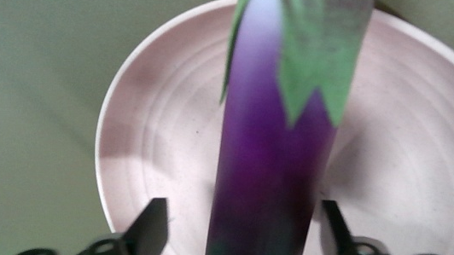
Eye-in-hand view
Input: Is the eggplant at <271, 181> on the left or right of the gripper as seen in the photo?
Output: right
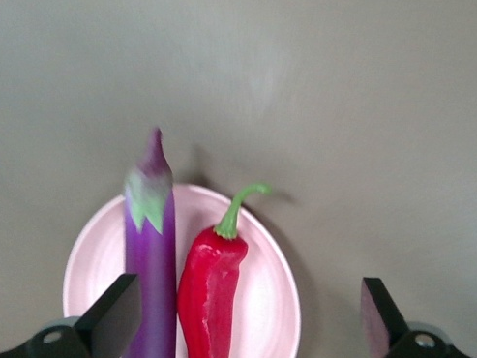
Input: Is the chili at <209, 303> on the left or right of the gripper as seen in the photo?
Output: left
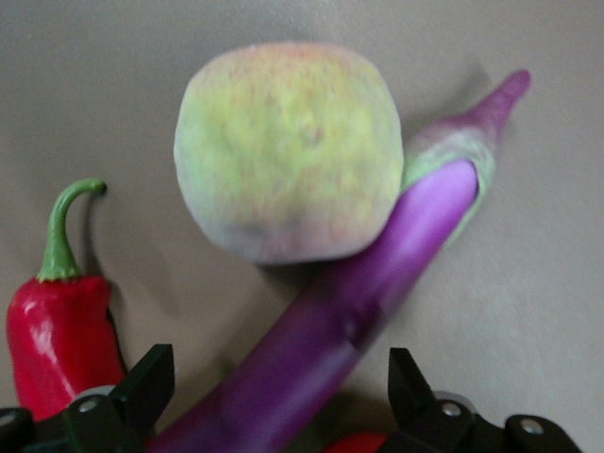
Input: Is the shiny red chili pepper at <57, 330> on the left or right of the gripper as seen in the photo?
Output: left
